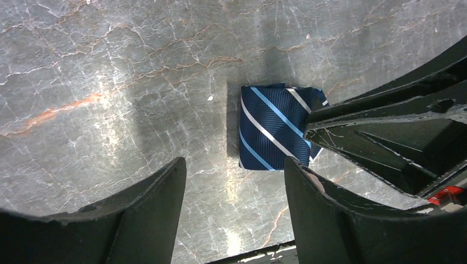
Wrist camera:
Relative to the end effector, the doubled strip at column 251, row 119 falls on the right.
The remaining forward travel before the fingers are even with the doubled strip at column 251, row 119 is 4 centimeters.
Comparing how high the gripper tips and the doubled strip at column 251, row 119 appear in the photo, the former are lower.
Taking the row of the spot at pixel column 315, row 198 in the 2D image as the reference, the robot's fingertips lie above it.
